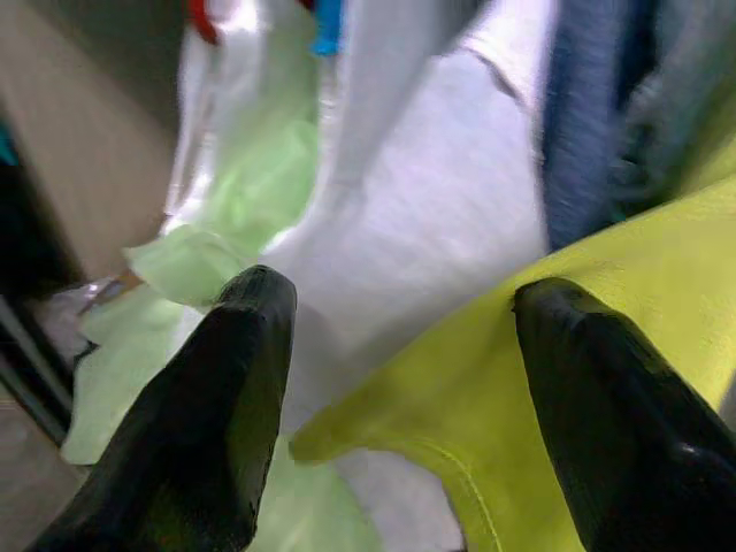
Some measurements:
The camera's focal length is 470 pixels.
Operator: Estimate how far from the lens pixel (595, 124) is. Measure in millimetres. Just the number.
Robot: 108
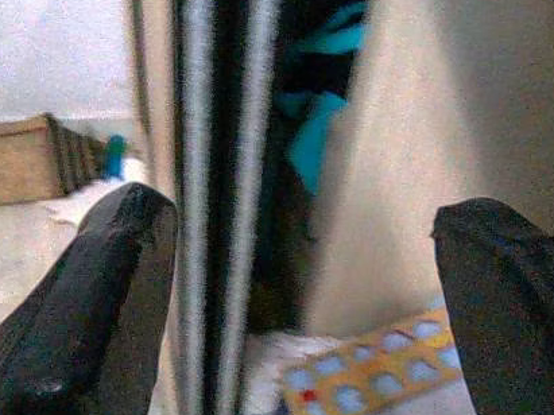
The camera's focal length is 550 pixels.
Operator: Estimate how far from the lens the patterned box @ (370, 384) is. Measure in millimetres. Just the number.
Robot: 550
